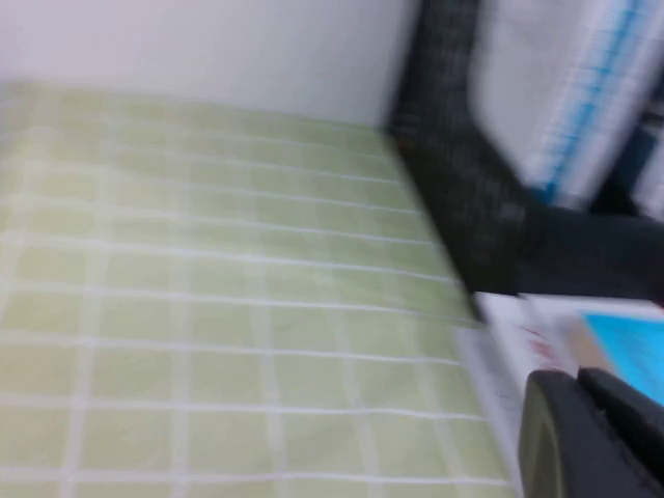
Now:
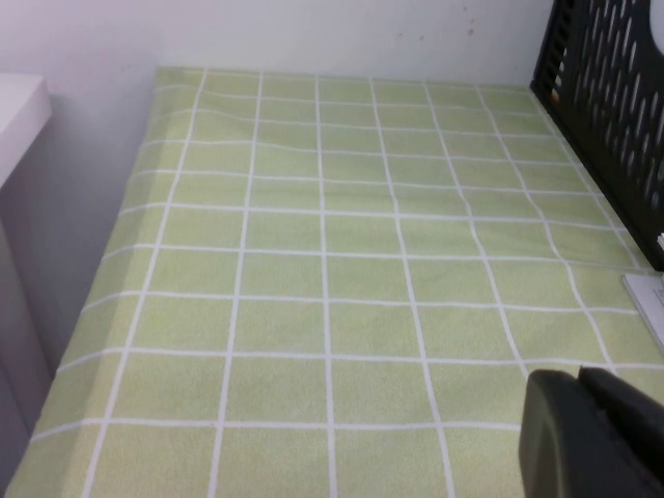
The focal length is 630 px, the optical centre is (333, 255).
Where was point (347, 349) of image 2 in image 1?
[199, 398]
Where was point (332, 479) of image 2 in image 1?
out of view
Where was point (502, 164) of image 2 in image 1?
[353, 209]
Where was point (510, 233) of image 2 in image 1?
[357, 281]
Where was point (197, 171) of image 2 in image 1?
[47, 197]
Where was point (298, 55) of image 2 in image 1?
[160, 76]
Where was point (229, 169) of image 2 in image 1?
[83, 197]
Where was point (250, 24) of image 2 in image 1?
[112, 40]
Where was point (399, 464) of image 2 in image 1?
out of view
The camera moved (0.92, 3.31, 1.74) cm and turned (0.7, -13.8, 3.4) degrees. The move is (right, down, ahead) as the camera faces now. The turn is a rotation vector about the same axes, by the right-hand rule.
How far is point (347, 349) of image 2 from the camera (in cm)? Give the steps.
Match in image 1: (199, 398)
Lens distortion: small
Corrected for the turn = (199, 398) rotated by (-0.7, 13.8, -3.4) degrees = (361, 406)
Disparity in y = 406 - 349 = 57 px
Pixels from centre = 406 - 255 = 151 px
Depth = (focal length * move down - pixels from centre * move ahead) / disparity = (630 * 3.31 - 151 * 1.74) / 57 = (2085.3 - 262.74) / 57 = 1822.56 / 57 = 32.0 cm
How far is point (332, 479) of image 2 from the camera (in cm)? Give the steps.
Match in image 1: out of view, so can't triangulate
Depth ~ 26.5 cm
